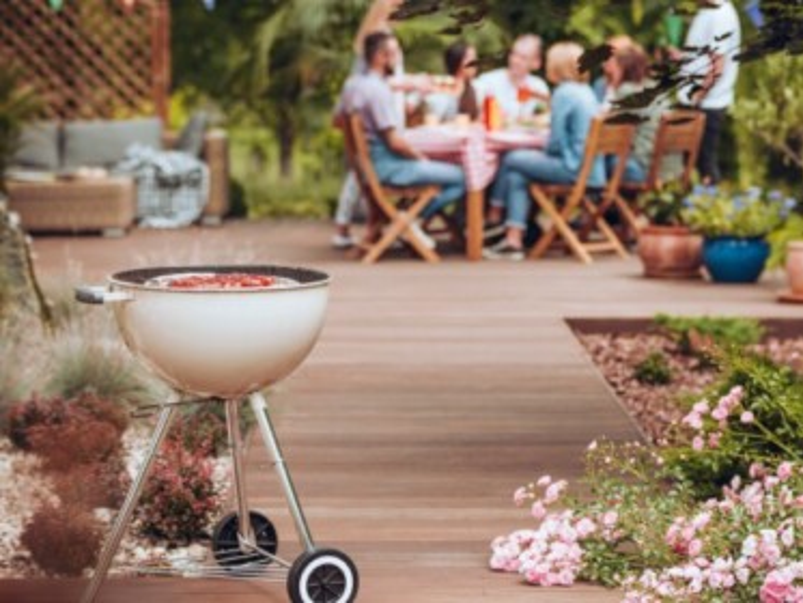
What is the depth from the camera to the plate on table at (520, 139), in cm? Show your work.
Edge pixels: (485, 139), (547, 139)
True size across the line of sight ≈ 33.1 cm
Apparent size = 547 − 485 = 62 px
Focal length ≈ 2030 px
Depth = focal length × true size / apparent size = 2030 × 33.1 / 62 = 1083.8 cm
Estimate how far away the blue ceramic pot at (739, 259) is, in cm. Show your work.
Edge pixels: (702, 256), (768, 256)
True size across the line of sight ≈ 31.6 cm
Apparent size = 768 − 702 = 66 px
Depth = focal length × true size / apparent size = 2030 × 31.6 / 66 = 971.9 cm
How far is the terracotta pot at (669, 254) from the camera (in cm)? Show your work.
Edge pixels: (637, 250), (702, 250)
True size across the line of sight ≈ 31.8 cm
Apparent size = 702 − 637 = 65 px
Depth = focal length × true size / apparent size = 2030 × 31.8 / 65 = 993.1 cm
